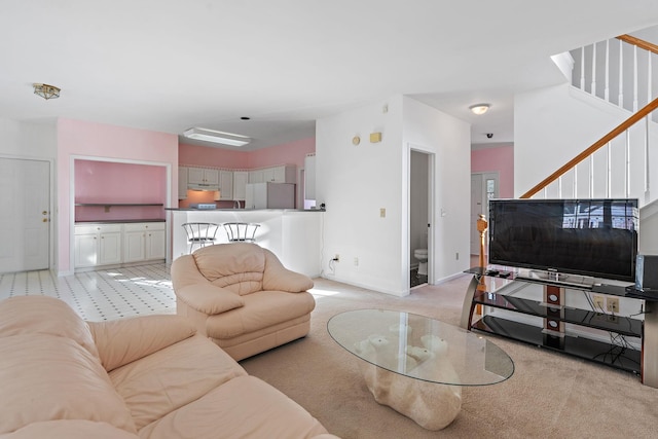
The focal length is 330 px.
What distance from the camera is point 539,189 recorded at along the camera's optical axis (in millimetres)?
3318

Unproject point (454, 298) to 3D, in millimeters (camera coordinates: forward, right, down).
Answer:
(4305, 1624, 1021)

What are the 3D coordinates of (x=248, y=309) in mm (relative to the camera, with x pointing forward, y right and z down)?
(2453, -593, 665)

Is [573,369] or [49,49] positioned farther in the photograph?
[49,49]

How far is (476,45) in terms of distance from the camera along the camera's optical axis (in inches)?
117

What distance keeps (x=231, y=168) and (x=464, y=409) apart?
767 cm

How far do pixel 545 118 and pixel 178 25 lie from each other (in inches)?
161

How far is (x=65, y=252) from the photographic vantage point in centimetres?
559

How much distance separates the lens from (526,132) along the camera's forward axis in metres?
4.20

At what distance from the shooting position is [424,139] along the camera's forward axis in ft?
15.5

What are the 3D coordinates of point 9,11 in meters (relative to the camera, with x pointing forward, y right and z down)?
(2.46, -2.36, -1.53)

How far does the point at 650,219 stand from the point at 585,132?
156cm

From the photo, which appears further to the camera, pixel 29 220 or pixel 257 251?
pixel 29 220

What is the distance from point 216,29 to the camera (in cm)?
270

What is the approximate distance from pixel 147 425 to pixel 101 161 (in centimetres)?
665

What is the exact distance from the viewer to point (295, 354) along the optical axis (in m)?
2.64

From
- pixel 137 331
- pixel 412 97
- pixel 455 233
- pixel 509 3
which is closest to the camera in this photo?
pixel 137 331

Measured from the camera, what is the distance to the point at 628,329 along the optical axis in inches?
93.6

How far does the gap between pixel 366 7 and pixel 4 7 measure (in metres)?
2.62

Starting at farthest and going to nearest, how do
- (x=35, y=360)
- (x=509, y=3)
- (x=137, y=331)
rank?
(x=509, y=3), (x=137, y=331), (x=35, y=360)

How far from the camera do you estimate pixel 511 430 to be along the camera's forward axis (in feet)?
5.78

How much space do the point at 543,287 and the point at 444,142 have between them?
2695 millimetres
